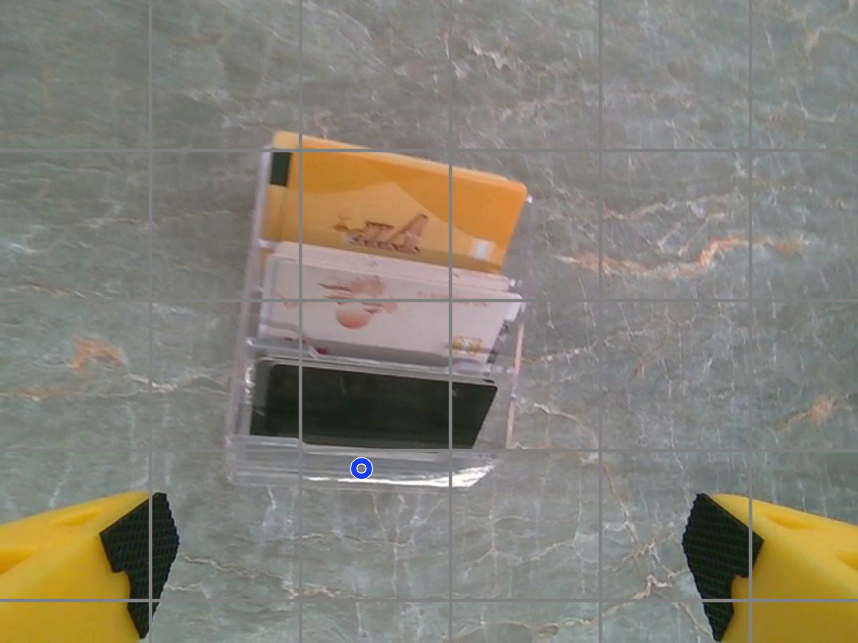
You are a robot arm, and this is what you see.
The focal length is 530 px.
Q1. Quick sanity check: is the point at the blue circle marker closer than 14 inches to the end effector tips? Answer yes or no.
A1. Yes

